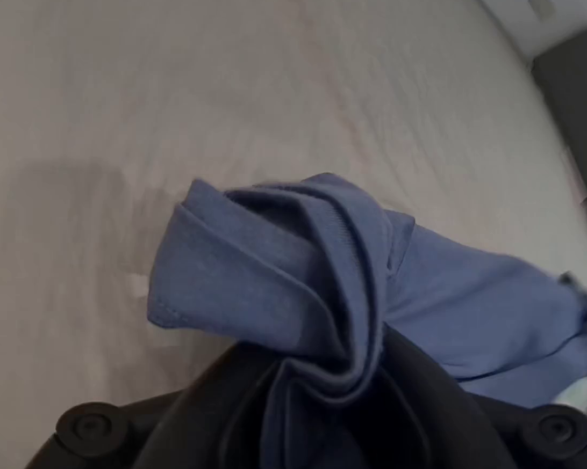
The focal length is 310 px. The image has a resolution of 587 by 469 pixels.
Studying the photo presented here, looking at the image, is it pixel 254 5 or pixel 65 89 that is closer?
pixel 65 89

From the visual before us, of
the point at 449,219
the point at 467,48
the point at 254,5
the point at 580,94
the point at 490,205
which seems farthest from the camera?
the point at 580,94

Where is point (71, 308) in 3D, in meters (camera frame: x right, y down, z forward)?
(-0.080, 0.030, 0.092)

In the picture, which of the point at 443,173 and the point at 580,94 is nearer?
the point at 443,173

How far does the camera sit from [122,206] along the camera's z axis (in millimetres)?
109

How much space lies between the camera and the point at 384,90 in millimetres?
218

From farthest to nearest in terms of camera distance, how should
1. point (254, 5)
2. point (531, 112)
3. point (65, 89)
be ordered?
1. point (531, 112)
2. point (254, 5)
3. point (65, 89)

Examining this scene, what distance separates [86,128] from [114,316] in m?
0.075

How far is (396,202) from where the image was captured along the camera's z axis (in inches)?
7.55

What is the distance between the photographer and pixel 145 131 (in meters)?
0.117

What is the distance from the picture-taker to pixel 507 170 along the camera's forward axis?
336mm

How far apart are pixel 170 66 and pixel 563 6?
5.691 feet

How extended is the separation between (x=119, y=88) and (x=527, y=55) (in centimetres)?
183.0

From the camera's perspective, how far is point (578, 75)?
0.813 m

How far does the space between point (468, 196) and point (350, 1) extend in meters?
0.225

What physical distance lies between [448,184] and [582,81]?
1.397 metres

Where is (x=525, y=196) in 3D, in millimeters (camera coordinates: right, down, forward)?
(339, -42, 359)

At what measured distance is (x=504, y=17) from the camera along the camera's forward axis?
36.48 inches

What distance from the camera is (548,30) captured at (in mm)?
896

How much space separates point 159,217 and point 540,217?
52.0 cm

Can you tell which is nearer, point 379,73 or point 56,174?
point 56,174

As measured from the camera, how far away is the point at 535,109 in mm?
665

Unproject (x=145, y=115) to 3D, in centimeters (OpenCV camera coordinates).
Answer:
(-6.7, -4.9, 11.8)
